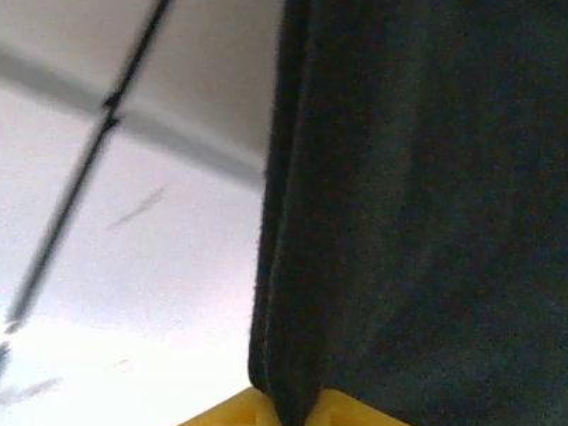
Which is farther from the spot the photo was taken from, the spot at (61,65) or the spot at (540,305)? The spot at (540,305), I'd say.
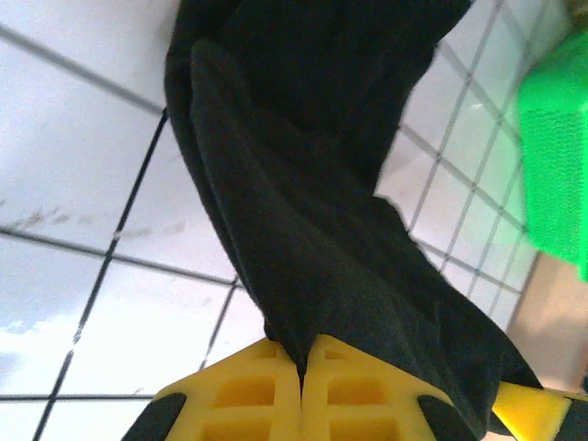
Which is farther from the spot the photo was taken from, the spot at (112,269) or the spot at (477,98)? The spot at (477,98), I'd say.
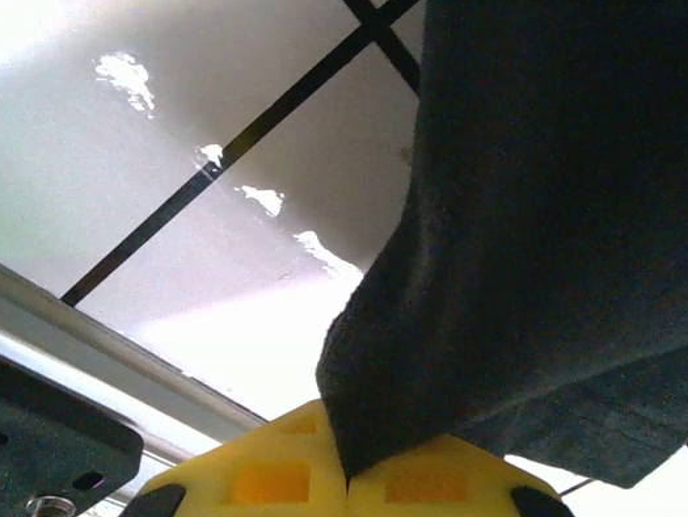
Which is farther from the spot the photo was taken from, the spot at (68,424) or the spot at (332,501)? The spot at (68,424), I'd say.
